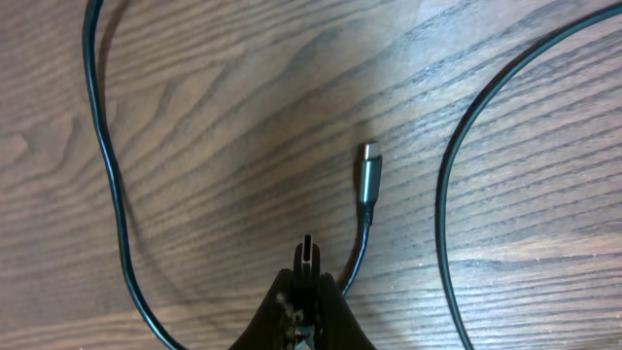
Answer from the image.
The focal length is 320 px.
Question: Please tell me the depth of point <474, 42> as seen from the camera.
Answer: It's roughly 13.3 cm from the lens.

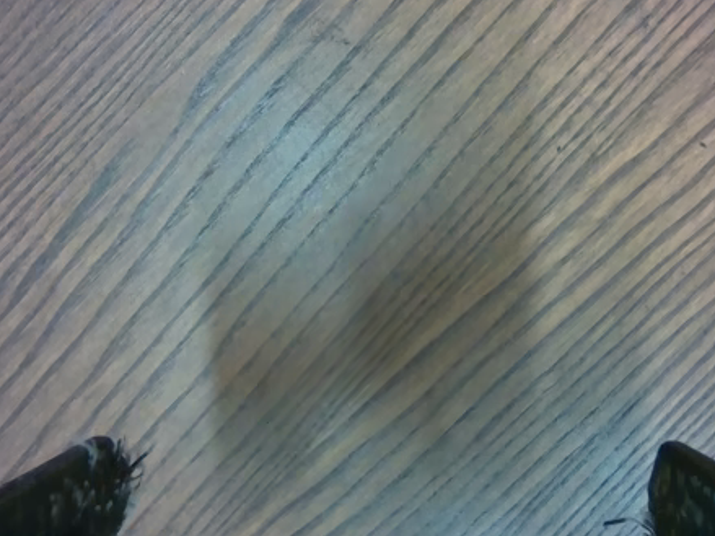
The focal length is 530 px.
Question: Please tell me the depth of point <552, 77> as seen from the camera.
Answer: It's roughly 18.0 cm from the lens.

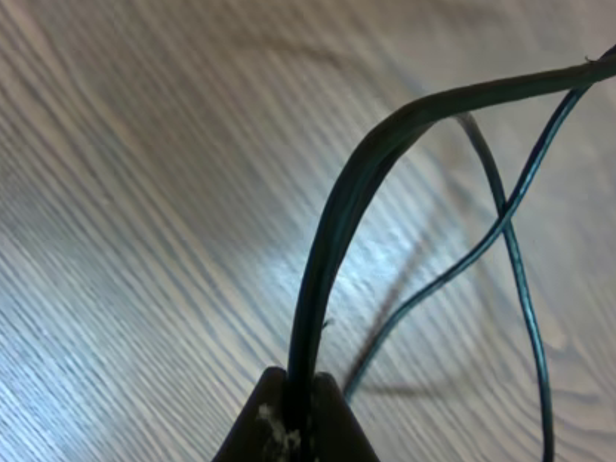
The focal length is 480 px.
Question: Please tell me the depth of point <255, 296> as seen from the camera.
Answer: It's roughly 22.8 cm from the lens.

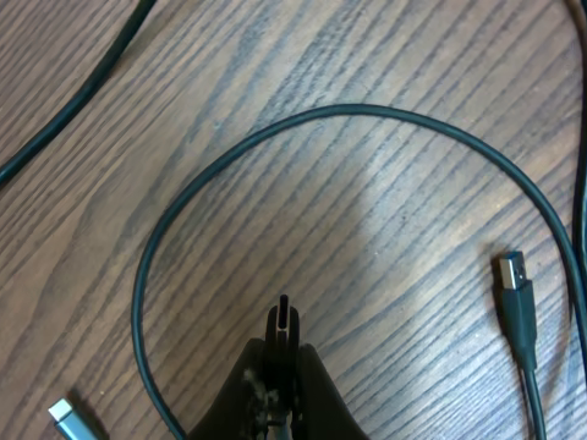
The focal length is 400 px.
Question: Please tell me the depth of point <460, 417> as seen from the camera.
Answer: It's roughly 17.5 cm from the lens.

